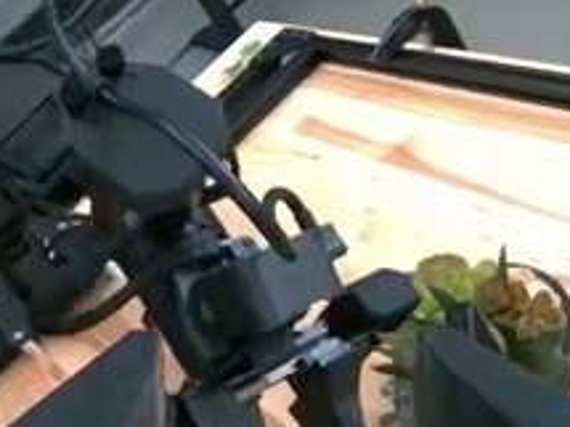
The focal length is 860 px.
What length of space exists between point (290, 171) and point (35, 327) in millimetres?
287

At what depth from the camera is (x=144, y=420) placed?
0.278 ft

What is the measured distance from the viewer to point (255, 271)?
0.379m

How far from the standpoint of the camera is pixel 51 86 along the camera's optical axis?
0.460 m

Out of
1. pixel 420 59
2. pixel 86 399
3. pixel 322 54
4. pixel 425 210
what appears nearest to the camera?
pixel 86 399

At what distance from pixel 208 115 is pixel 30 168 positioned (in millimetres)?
120

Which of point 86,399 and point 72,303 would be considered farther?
point 72,303

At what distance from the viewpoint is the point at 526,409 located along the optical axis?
83 millimetres

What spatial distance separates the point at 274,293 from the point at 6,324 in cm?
51.5

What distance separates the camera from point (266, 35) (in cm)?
103.4

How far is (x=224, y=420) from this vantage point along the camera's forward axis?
39.5 centimetres

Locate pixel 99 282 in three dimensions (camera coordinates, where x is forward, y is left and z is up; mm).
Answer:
(834, 184, -68)

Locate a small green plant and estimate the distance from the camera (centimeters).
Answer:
(494,311), 45.2 centimeters

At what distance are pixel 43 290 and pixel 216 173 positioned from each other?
47.5 centimetres

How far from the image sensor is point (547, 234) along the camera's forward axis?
0.598m

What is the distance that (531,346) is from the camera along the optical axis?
44.5cm

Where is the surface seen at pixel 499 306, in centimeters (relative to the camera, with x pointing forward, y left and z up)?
(44.9, -10.8, -4.8)

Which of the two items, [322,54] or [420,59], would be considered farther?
[322,54]
